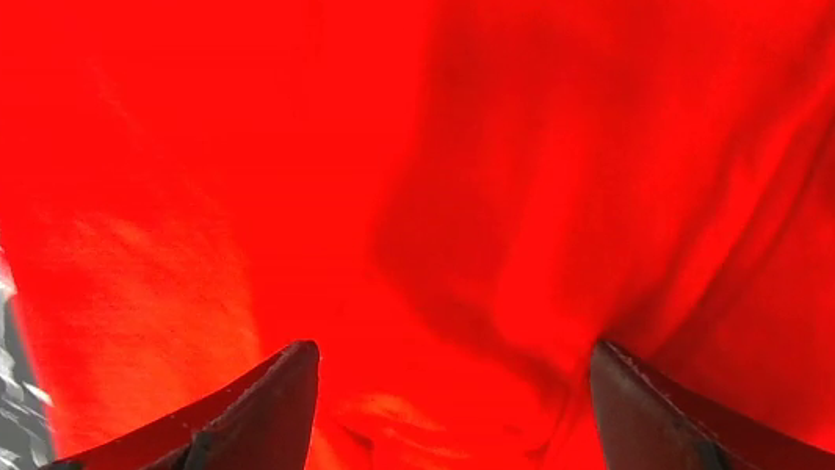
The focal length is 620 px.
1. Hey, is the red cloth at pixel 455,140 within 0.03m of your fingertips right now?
No.
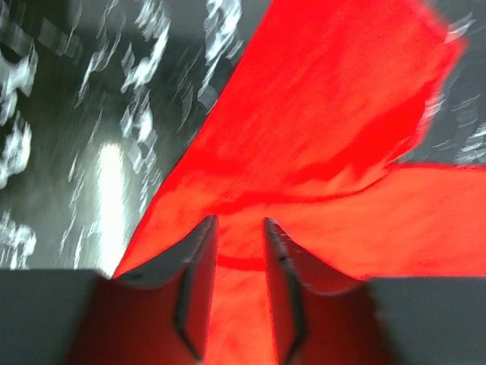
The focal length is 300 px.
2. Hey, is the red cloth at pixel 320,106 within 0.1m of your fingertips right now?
No.
